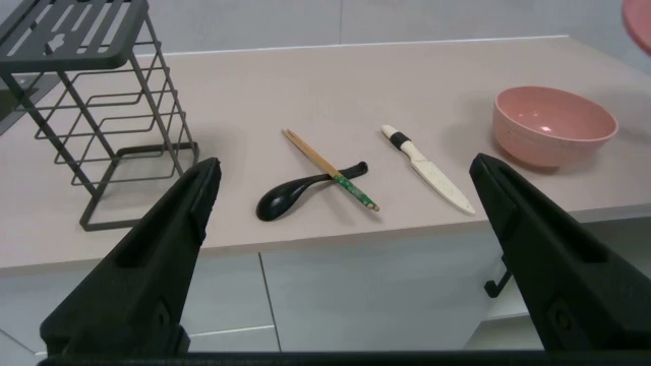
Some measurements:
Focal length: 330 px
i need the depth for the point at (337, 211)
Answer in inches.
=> 16.1 in.
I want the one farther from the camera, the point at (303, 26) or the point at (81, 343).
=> The point at (303, 26).
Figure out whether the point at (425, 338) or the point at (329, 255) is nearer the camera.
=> The point at (329, 255).
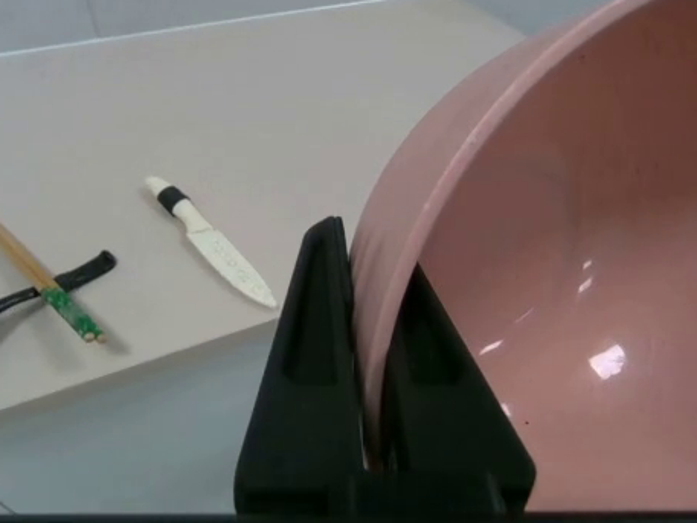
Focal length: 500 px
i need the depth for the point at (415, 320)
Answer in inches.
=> 3.6 in.
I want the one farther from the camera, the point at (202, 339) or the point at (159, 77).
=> The point at (159, 77).
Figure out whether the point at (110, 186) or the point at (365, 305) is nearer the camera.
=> The point at (365, 305).
